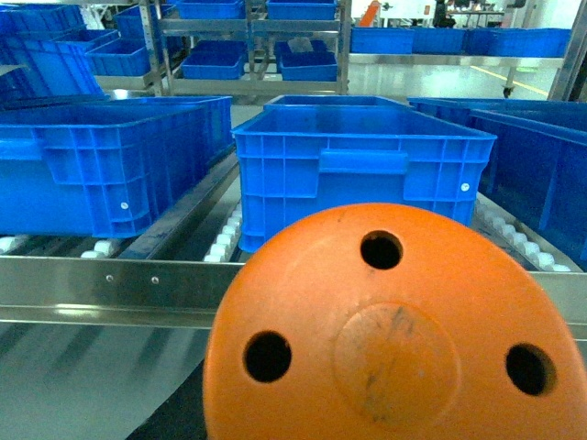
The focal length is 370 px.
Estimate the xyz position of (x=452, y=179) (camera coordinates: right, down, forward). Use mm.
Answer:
(189, -61, 457)

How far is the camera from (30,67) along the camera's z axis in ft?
3.212

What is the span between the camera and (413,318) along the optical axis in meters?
0.070

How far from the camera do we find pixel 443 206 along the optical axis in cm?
47.1

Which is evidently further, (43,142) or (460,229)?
(43,142)

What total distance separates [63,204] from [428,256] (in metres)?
0.575

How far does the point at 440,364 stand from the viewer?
6.7 cm

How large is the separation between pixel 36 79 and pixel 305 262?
122.2 cm

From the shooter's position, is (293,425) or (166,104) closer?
(293,425)

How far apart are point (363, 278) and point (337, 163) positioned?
0.371m

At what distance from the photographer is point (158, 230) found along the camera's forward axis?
0.529 m

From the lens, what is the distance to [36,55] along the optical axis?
1008 millimetres

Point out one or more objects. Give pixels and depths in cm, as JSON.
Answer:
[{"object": "orange cap", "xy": [400, 329], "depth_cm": 6.9}]

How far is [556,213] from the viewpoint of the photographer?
538mm

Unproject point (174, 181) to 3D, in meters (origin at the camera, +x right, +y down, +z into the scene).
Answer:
(-0.230, -0.087, 0.674)

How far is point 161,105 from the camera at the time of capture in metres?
0.875

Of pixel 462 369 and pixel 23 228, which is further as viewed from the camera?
pixel 23 228
